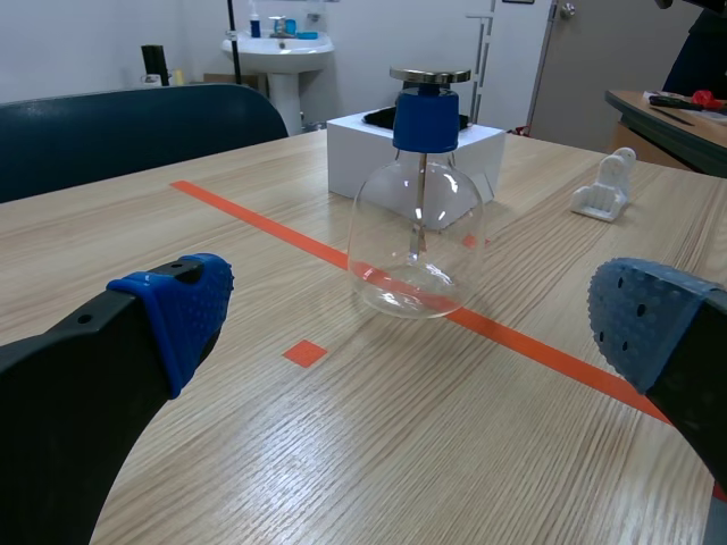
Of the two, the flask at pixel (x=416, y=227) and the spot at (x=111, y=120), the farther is the spot at (x=111, y=120).
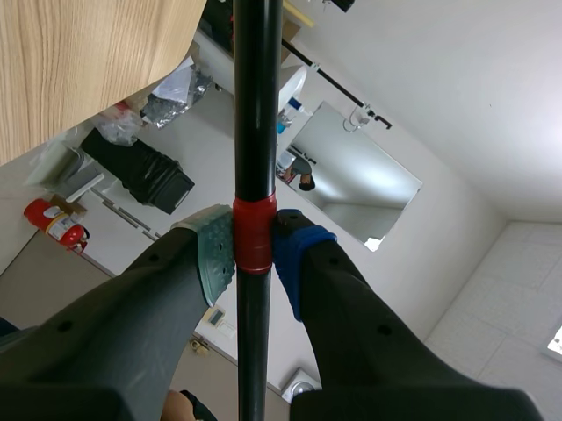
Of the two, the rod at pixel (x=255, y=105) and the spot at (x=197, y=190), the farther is the spot at (x=197, y=190).
